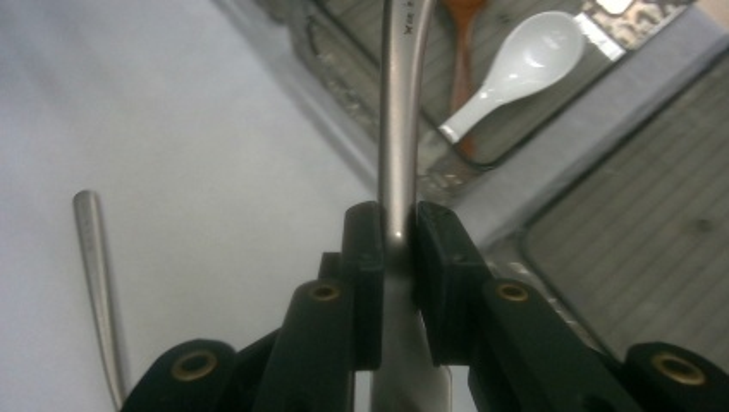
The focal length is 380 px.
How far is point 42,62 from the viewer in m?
0.244

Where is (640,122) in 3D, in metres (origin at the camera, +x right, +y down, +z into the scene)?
(0.177, -0.054, 0.238)

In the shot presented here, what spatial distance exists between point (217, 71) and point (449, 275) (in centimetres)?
23.1

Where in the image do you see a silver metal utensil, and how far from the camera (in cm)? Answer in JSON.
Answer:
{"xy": [396, 103], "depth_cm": 8.8}

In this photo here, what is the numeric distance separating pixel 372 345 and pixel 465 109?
18.1 centimetres

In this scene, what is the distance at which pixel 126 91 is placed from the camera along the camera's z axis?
240 millimetres

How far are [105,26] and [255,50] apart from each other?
10.4 centimetres

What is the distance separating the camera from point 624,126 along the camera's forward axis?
23.7cm

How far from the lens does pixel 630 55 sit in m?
0.252

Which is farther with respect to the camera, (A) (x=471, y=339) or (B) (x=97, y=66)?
(B) (x=97, y=66)

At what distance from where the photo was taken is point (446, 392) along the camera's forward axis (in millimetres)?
93

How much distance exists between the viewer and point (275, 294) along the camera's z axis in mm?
210

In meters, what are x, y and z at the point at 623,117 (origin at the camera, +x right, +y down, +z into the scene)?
(0.167, -0.057, 0.239)

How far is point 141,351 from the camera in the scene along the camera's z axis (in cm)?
20.1

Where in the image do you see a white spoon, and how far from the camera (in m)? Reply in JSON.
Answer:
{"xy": [525, 59], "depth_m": 0.230}

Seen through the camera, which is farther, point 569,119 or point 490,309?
point 569,119

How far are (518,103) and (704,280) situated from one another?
14.8 cm

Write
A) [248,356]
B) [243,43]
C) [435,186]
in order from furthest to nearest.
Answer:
1. [243,43]
2. [435,186]
3. [248,356]

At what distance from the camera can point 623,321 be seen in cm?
20.8
